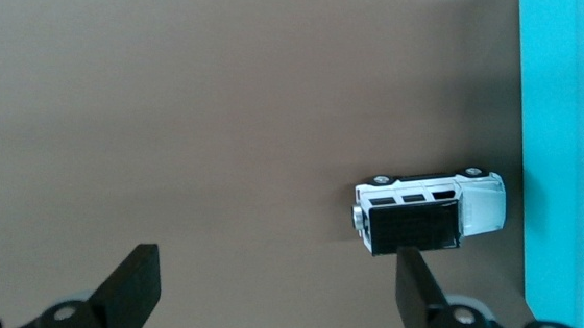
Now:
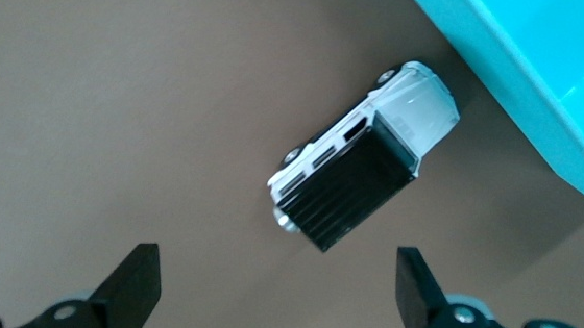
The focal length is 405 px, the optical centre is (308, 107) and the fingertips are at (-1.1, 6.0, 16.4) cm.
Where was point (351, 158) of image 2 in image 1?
[434, 211]
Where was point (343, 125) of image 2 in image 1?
[432, 185]
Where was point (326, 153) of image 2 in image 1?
[415, 197]
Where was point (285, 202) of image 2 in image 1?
[373, 210]
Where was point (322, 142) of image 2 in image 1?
[412, 186]
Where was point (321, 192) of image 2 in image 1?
[399, 218]
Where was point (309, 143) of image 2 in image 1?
[398, 179]
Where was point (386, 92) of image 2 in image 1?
[473, 183]
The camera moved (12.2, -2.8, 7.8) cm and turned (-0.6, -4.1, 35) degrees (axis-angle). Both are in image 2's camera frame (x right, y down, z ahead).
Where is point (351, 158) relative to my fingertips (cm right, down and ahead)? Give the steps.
Match in image 1: (434, 211)
Lens distortion: small
With the camera's turn undone = (434, 211) rotated by (0.6, 4.1, -35) degrees = (502, 107)
Disparity in x = 502 − 351 = 151 px
Pixels from centre = 502 − 308 = 194 px
Depth = (focal length × move right − pixels from centre × move ahead) ÷ disparity = (405 × 12.2 − 194 × 7.8) ÷ 151 = (4941 − 1513.2) ÷ 151 = 3427.8 ÷ 151 = 22.7 cm
Right of the camera = (x − centre x) × depth ÷ focal length = (351 − 308) × 22.7 ÷ 405 = 2.4 cm
Down from the camera = (y − centre y) × depth ÷ focal length = (158 − 107) × 22.7 ÷ 405 = 2.9 cm
Offset = (right, down, depth) − fingertips = (2.4, 2.9, 22.7) − (-1.1, 6.0, 16.4) = (3.5, -3.1, 6.3) cm
Between the fingers? no
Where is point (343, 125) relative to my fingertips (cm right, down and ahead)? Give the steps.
Match in image 1: (432, 185)
Lens distortion: small
With the camera's turn undone = (432, 185) rotated by (0.6, 4.1, -35) degrees = (485, 87)
Disparity in x = 485 − 343 = 142 px
Pixels from centre = 485 − 308 = 177 px
Depth = (focal length × move right − pixels from centre × move ahead) ÷ disparity = (405 × 12.2 − 177 × 7.8) ÷ 142 = (4941 − 1380.6) ÷ 142 = 3560.4 ÷ 142 = 25.1 cm
Right of the camera = (x − centre x) × depth ÷ focal length = (343 − 308) × 25.1 ÷ 405 = 2.2 cm
Down from the camera = (y − centre y) × depth ÷ focal length = (125 − 107) × 25.1 ÷ 405 = 1.1 cm
Offset = (right, down, depth) − fingertips = (2.2, 1.1, 25.1) − (-1.1, 6.0, 16.4) = (3.3, -4.9, 8.7) cm
Between the fingers? no
